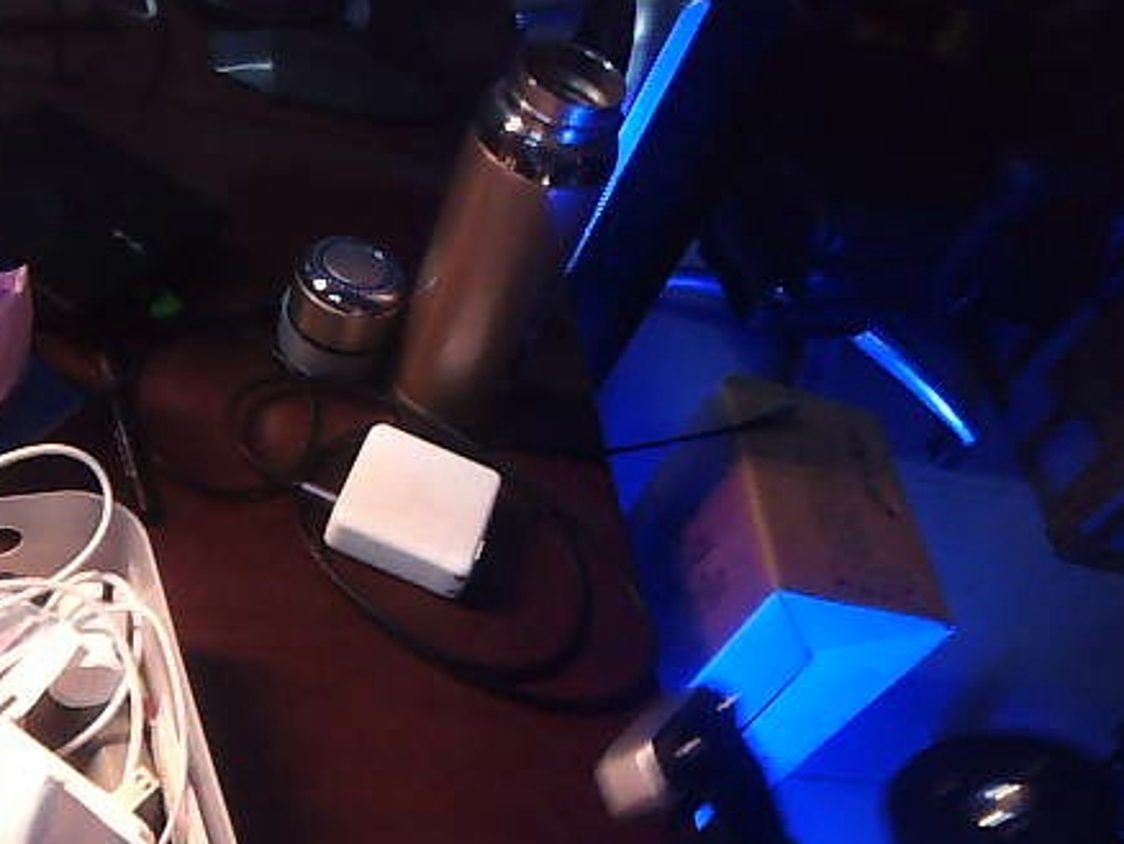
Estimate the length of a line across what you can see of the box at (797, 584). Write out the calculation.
Real size ~ 19.7 cm
Edges: (678, 446), (884, 685)
Size in the image = sqrt((884 - 678)**2 + (685 - 446)**2) = 316 px
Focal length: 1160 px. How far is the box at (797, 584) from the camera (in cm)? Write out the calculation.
Distance = focal length * real size / size in the image = 1160 * 19.7 / 316 = 72.3 cm
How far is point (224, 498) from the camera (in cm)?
62.0
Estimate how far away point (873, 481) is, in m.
0.730
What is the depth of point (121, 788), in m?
0.474
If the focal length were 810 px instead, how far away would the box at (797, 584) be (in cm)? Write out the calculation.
Distance = focal length * real size / size in the image = 810 * 19.7 / 316 = 50.5 cm
